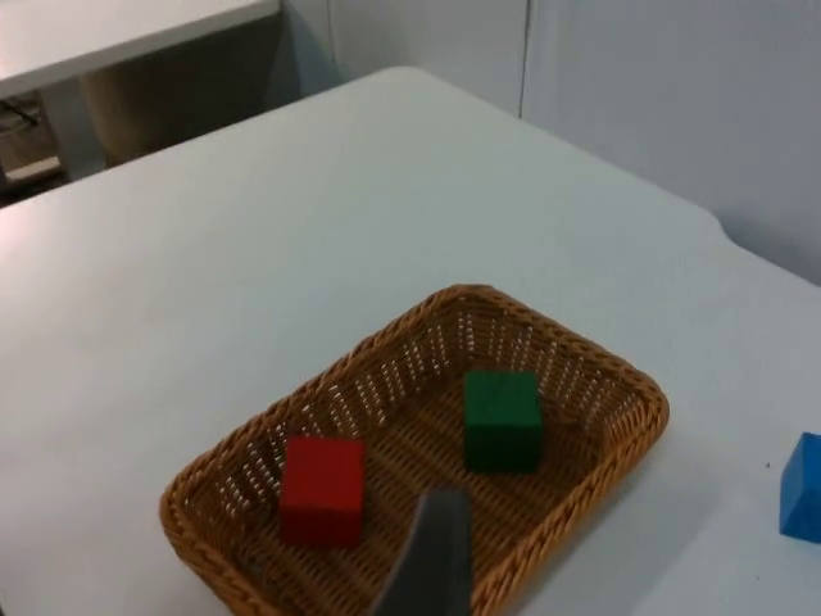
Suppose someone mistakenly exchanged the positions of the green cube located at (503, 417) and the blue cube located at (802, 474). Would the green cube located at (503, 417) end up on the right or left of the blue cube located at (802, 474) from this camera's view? Right.
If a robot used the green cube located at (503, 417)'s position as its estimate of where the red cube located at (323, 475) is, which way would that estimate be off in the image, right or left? Right.
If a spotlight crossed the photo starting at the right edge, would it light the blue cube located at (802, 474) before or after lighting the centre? Before.
